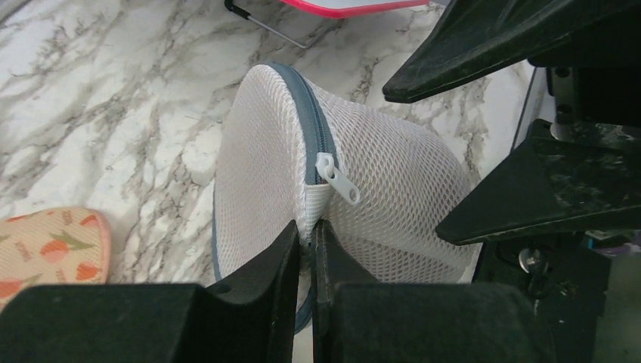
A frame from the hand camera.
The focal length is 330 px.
Compute the depth of pixel (26, 31) in camera coordinates.
45.7 cm

If I'm looking through this camera, how far away is pixel (309, 243)?
11.0 cm

Checking: how far is pixel (609, 102) from my camera right now?
15.1 cm

